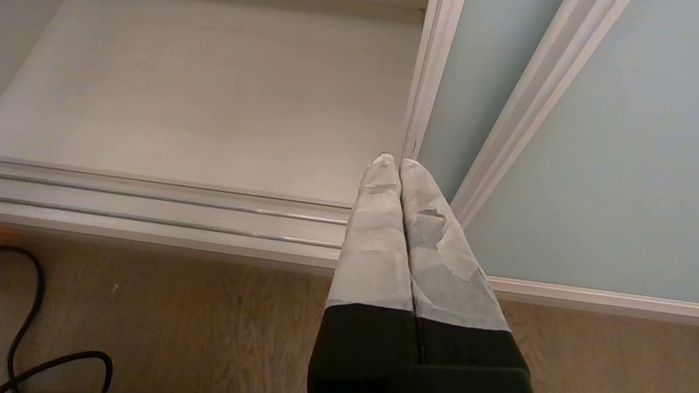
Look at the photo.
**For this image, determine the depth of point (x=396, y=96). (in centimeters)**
About 80.5 centimetres.

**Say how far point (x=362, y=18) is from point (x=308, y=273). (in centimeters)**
Just about 56.5 centimetres.

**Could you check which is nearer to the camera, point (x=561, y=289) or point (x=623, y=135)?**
Point (x=623, y=135) is in front.

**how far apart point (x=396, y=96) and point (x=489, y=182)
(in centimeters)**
They're about 47.6 centimetres apart.

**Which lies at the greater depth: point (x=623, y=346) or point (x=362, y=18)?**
Point (x=362, y=18) lies farther out.

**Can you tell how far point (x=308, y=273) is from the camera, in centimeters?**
Looks like 74.7 centimetres.

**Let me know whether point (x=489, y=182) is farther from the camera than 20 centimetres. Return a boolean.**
True

